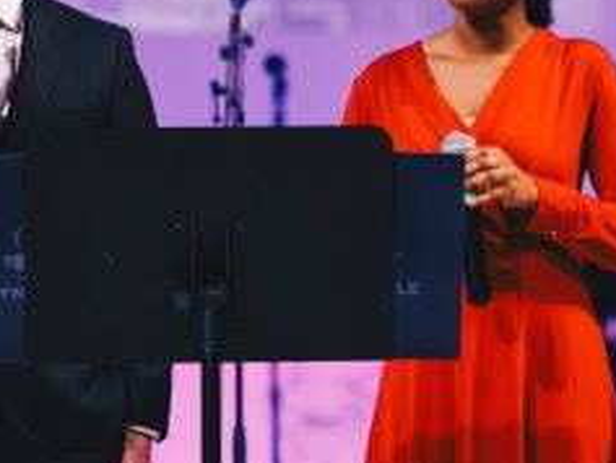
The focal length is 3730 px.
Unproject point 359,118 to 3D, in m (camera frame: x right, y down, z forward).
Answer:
(0.08, -0.17, 5.77)

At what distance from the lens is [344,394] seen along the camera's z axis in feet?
30.1

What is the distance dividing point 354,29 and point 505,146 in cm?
363

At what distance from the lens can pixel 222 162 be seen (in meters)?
4.57

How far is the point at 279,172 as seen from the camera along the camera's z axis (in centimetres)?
458

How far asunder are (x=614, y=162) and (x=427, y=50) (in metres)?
0.39

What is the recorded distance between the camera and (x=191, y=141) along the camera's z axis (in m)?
4.54

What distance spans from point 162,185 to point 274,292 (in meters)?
0.20

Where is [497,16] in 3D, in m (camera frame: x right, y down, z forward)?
(0.29, -0.33, 5.76)

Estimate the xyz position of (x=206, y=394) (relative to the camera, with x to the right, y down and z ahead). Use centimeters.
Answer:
(-12, 20, 457)

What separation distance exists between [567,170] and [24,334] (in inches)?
50.0

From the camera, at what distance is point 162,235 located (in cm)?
459

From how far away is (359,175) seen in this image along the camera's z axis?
462 centimetres

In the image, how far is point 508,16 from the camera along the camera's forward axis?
5774mm

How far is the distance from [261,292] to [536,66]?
1.17 meters

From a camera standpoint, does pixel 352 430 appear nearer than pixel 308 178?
No

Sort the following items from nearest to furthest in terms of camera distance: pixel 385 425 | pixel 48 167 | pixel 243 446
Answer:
pixel 48 167 → pixel 385 425 → pixel 243 446

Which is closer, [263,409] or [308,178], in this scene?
[308,178]

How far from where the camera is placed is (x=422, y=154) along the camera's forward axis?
15.4 feet

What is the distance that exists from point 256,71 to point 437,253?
4391 millimetres

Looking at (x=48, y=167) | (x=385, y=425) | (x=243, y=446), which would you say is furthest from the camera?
(x=243, y=446)

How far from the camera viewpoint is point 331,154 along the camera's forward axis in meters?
4.60

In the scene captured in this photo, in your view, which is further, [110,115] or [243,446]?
[243,446]
